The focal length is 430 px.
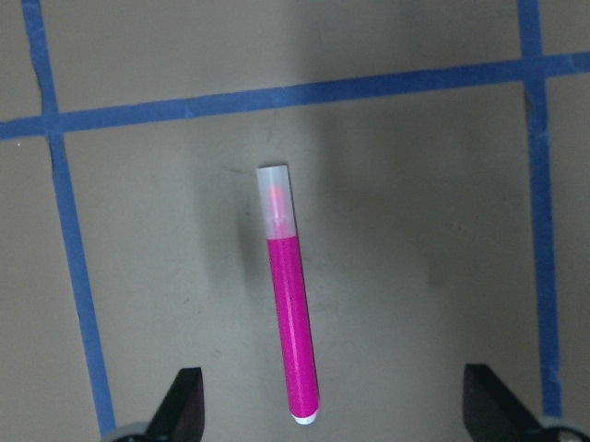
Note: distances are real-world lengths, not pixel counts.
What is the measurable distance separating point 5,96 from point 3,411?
0.167 metres

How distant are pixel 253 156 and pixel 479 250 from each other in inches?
4.59

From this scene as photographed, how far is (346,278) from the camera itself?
208mm

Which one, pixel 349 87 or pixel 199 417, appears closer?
pixel 199 417

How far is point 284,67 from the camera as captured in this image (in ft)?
0.644

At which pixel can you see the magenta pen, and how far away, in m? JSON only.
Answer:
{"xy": [292, 322], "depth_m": 0.206}

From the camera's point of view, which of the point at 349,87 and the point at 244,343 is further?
the point at 244,343

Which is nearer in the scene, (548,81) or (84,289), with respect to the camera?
(548,81)

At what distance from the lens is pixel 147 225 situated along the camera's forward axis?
8.37 inches

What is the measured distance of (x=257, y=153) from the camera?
0.667 feet

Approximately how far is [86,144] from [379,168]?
0.469 feet

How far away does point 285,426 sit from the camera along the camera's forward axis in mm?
220

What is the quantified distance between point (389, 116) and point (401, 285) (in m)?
0.081

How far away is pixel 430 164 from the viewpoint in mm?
199

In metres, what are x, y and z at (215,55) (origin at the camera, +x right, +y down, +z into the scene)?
(-0.039, -0.076, 0.198)

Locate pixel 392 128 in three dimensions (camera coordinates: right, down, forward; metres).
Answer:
(0.043, -0.043, 0.197)

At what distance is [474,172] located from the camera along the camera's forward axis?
0.198 m

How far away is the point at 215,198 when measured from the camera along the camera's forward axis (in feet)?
0.680
